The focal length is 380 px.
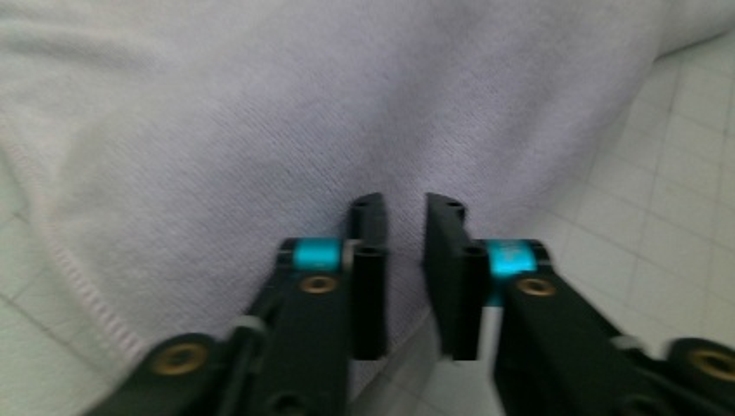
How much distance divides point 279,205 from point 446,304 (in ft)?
0.152

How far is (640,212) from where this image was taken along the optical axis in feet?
0.457

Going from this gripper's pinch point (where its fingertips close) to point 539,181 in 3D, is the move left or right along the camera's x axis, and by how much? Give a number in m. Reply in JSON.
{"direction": "right", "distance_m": 0.048}

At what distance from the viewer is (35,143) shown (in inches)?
5.46

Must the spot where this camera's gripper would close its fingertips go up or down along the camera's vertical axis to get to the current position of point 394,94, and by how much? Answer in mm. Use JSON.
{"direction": "up", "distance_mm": 39}

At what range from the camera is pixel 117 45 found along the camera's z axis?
16.5cm

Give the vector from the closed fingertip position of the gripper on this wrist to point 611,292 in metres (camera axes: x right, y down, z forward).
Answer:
(0.071, 0.020, 0.011)

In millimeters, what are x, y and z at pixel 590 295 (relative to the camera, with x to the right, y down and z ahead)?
(73, 29, 123)

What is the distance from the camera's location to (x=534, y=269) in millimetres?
76

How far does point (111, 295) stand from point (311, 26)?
0.276 ft

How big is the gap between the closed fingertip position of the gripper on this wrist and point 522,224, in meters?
0.040

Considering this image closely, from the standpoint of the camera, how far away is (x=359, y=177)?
0.330 ft

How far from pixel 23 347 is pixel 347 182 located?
0.104 m

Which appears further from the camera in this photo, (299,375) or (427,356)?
(427,356)

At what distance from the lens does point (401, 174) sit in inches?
4.27

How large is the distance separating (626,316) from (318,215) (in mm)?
105

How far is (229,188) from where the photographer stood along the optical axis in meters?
0.090

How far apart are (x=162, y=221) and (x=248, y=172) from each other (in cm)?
2.3

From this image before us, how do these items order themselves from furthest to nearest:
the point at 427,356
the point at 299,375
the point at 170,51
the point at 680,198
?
the point at 170,51
the point at 680,198
the point at 427,356
the point at 299,375

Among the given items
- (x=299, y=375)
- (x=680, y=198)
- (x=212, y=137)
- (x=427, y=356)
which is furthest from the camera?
(x=680, y=198)

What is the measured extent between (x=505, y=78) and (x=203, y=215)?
104 mm

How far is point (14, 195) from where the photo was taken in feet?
0.422

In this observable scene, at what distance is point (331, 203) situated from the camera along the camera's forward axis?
0.322ft

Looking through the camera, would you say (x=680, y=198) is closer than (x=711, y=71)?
Yes

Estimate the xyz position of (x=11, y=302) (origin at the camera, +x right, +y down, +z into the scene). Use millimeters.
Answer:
(-107, 28, 112)

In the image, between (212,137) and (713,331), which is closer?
(212,137)

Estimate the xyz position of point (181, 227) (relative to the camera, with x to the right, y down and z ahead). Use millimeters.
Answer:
(-43, 5, 87)
